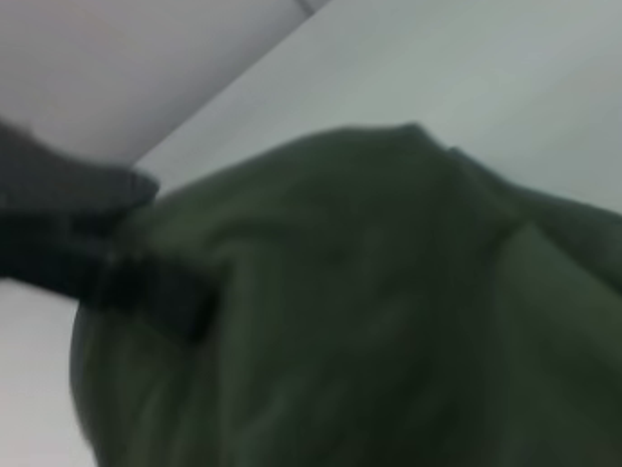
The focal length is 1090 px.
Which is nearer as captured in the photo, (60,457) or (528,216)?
(528,216)

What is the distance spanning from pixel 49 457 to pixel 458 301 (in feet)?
0.773

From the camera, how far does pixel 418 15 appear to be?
670mm

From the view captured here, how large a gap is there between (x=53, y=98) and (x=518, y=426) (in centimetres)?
53.2

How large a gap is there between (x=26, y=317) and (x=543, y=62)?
0.345 m

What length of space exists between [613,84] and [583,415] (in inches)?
7.94

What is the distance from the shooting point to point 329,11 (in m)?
0.779

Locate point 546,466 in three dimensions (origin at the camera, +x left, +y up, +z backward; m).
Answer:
(-0.066, -0.065, -0.299)

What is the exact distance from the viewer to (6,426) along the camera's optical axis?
1.878 ft

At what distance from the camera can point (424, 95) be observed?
1.894 feet

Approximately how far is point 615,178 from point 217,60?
44.7 centimetres

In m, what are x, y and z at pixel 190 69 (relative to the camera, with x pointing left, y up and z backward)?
(0.084, 0.115, -0.799)

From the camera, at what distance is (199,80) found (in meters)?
0.801

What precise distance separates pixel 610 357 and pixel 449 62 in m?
0.304

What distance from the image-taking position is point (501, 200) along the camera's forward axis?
42.4cm

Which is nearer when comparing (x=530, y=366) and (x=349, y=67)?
(x=530, y=366)

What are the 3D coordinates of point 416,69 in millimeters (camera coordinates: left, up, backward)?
(-58, 90, -608)

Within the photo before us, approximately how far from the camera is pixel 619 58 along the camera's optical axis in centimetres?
47.7

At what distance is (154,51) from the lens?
788mm

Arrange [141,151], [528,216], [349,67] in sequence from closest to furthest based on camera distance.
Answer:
1. [528,216]
2. [349,67]
3. [141,151]

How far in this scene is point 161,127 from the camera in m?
0.798

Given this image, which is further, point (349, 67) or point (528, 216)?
point (349, 67)

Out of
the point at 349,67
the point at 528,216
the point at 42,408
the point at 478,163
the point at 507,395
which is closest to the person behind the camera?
the point at 507,395
